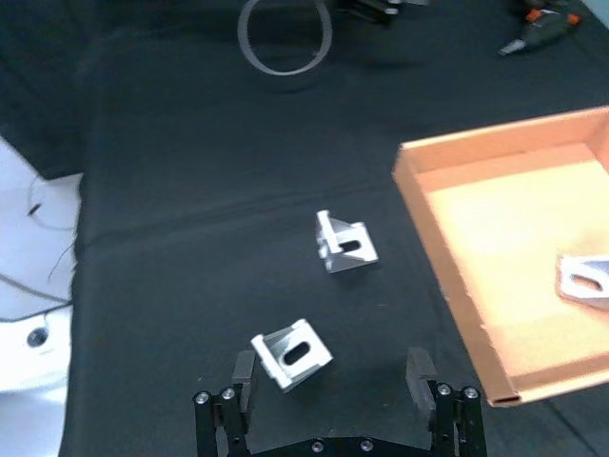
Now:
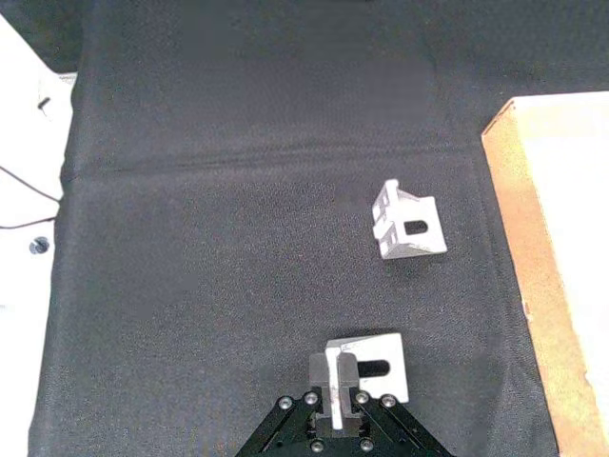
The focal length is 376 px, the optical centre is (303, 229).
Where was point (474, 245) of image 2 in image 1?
[399, 253]
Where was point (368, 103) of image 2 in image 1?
[306, 162]
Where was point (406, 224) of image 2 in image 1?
[343, 244]
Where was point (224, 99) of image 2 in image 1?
[197, 174]
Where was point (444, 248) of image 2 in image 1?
[376, 258]
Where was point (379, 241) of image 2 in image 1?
[324, 260]
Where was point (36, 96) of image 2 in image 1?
[26, 205]
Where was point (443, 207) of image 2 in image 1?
[372, 228]
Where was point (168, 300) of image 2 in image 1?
[168, 327]
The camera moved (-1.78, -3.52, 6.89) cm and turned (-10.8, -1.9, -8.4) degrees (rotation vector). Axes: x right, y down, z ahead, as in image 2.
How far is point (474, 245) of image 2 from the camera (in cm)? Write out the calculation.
Same point in image 1: (399, 253)
Lens distortion: small
Without the rotation = (399, 253) rotated by (10.8, 1.9, 8.4) degrees = (413, 197)
Shift in x = 413 - 474 = -61 px
Pixels from centre = 413 - 303 = 110 px
Depth = (focal length · move right - pixels from centre · move ahead) / shift = (376 · (-1.78) - 110 · 6.89) / (-61) = (-669.28 - 757.9) / (-61) = -1427.18 / (-61) = 23.4 cm
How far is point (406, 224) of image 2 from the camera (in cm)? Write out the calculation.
Same point in image 1: (343, 244)
Lens distortion: small
Without the rotation = (343, 244) rotated by (10.8, 1.9, 8.4) degrees = (359, 180)
Shift in x = 359 - 406 = -47 px
Pixels from centre = 359 - 303 = 56 px
Depth = (focal length · move right - pixels from centre · move ahead) / shift = (376 · (-1.78) - 56 · 6.89) / (-47) = (-669.28 - 385.84) / (-47) = -1055.12 / (-47) = 22.4 cm
